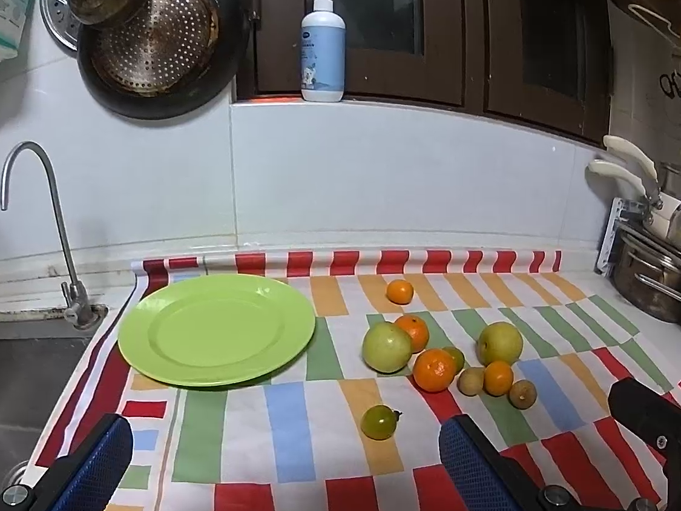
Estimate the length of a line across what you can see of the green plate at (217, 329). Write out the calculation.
Actual span: about 21.7 cm
Opposite edges: (118, 338), (314, 322)
Apparent span = sqrt((314 - 118)^2 + (338 - 322)^2) = 197 px
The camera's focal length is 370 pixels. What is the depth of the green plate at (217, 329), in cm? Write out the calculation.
Distance from the camera = focal length * actual span / apparent span = 370 * 21.7 / 197 = 40.8 cm
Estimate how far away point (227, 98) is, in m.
0.425
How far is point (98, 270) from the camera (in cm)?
52.0
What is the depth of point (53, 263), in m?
0.512
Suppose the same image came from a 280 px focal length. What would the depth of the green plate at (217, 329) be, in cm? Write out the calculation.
Distance from the camera = focal length * actual span / apparent span = 280 * 21.7 / 197 = 30.8 cm
